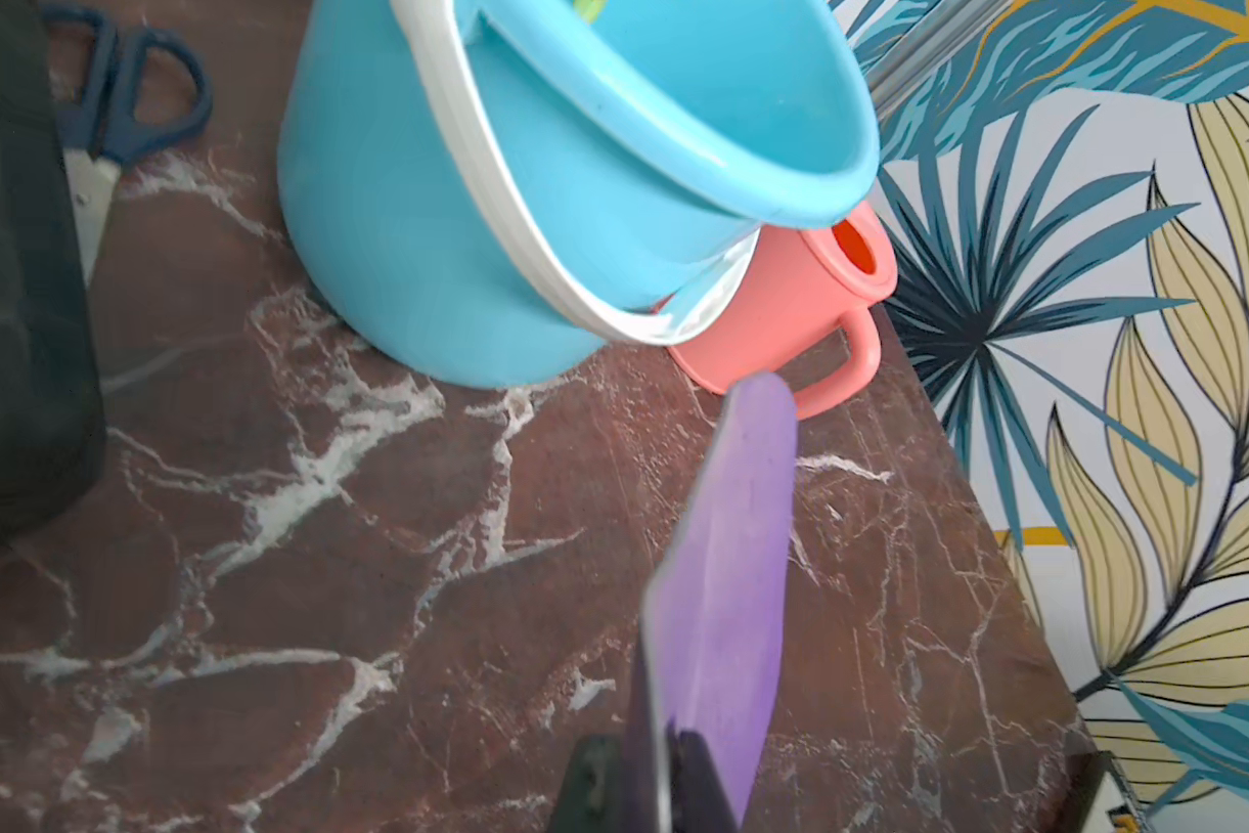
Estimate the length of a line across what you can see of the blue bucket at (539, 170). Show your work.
Real span: about 22.0 cm
Edge pixels: (298, 73), (859, 73)
Span in the image = 859 - 298 = 561 px
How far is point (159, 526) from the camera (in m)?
0.22
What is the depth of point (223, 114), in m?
0.31
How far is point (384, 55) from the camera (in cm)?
20.3
